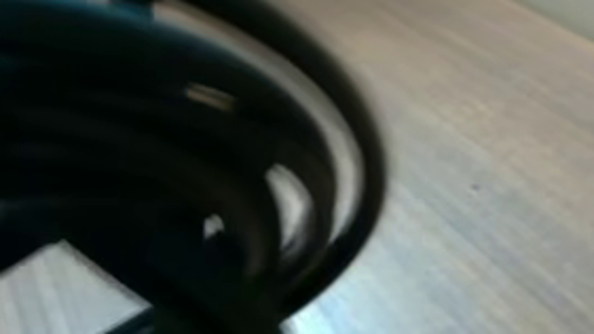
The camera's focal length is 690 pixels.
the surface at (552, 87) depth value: 20 inches
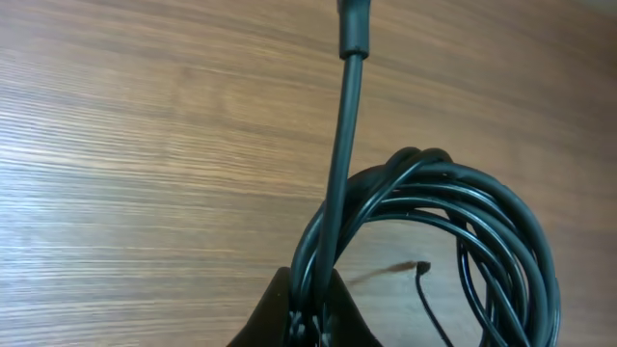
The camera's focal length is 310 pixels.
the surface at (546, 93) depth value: 17 inches
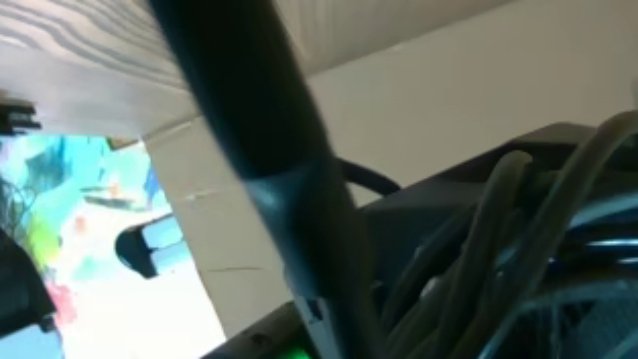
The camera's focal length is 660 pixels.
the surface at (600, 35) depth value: 35 inches
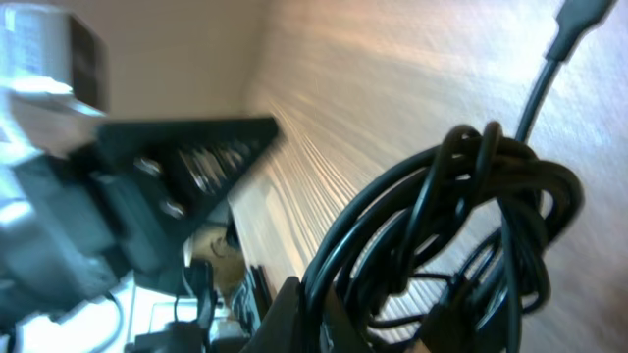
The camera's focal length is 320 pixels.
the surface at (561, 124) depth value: 6 inches
